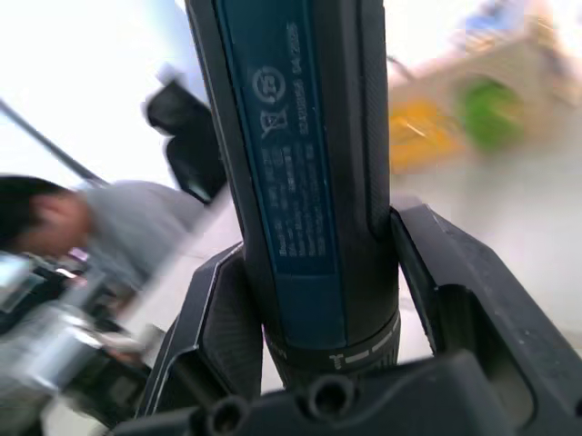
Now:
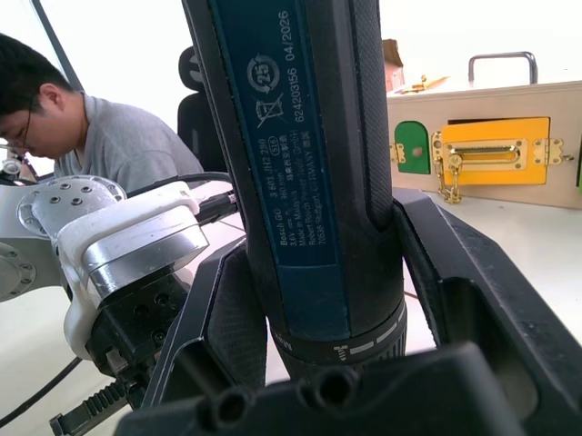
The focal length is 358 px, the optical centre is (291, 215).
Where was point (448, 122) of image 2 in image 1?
hidden
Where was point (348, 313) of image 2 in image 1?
on the gripper
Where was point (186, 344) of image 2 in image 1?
on the gripper
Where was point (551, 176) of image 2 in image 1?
[448, 148]
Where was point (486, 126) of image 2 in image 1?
hidden
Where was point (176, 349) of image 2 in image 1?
on the gripper
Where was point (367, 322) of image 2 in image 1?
on the gripper
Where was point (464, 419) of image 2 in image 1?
on the gripper
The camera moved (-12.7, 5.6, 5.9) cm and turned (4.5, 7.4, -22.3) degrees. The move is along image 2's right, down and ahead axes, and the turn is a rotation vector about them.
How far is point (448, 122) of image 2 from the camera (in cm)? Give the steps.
Match in image 1: hidden, so can't triangulate
Depth by eye ≈ 38.3 cm
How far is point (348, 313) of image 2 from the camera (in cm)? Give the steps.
Match in image 1: it moves with the camera, so can't triangulate
Depth by eye ≈ 7.7 cm
